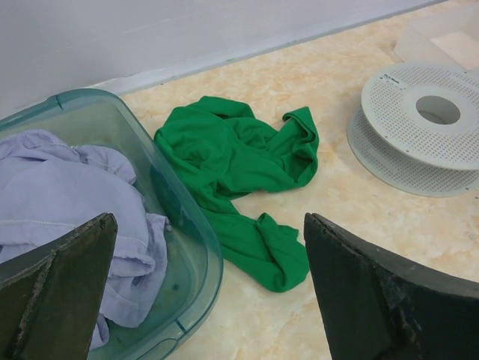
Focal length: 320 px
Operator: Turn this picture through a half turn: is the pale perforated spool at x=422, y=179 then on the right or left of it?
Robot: left
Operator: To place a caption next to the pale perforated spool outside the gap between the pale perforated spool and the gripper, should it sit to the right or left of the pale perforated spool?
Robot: right
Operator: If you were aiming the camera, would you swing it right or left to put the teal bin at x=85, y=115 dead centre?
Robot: left
